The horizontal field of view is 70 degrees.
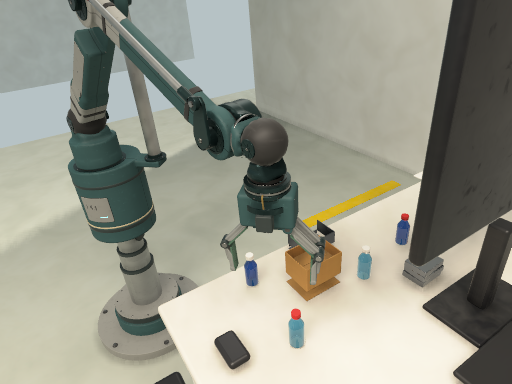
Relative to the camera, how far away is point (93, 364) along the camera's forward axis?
176.7 cm

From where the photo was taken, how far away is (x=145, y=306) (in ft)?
6.076

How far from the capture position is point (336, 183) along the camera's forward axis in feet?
10.199

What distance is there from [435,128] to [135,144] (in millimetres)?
4113

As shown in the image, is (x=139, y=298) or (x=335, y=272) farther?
(x=139, y=298)

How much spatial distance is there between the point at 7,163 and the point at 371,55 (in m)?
3.946

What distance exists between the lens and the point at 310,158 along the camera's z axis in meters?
3.571

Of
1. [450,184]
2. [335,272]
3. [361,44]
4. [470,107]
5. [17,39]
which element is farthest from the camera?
[17,39]

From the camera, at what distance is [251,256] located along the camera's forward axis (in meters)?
1.067

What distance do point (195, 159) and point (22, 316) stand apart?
2102 mm

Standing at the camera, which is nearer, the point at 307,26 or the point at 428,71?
the point at 428,71

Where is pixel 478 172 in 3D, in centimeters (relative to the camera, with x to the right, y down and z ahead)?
(36.8, -3.2, 60.3)

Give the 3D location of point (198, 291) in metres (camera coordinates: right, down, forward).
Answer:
(-0.175, 0.303, 1.113)

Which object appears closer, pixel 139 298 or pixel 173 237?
pixel 139 298

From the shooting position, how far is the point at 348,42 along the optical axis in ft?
10.750

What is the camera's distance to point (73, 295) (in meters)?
2.185

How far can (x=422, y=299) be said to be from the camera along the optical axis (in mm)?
1021

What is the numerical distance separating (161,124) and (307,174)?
7.866ft

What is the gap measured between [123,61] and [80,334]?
294.74 inches

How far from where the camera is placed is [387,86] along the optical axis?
3072 millimetres

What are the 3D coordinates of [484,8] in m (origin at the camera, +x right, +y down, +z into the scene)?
(0.276, -0.221, 0.440)

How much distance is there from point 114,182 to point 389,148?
255.6 cm

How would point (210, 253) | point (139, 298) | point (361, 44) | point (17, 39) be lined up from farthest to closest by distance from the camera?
point (17, 39), point (361, 44), point (210, 253), point (139, 298)
